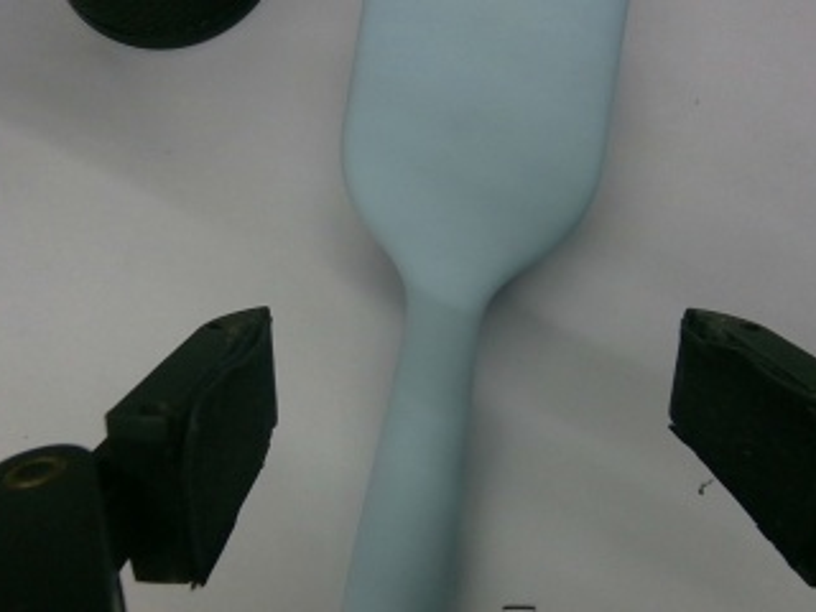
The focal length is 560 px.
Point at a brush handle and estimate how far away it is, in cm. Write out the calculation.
Position in the image: (404, 562)
Edge pixels: (377, 449), (462, 467)
Size in pixels = sqrt((462 - 377)^2 + (467 - 449)^2) = 87 px
Physical size ≈ 2.2 cm
Depth = focal length * physical size / size in pixels = 560 * 2.2 / 87 = 14.2 cm
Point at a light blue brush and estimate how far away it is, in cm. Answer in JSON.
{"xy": [475, 123], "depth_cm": 13.6}
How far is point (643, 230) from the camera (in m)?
0.172
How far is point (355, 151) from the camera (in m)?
0.143
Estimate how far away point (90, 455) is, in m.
0.065
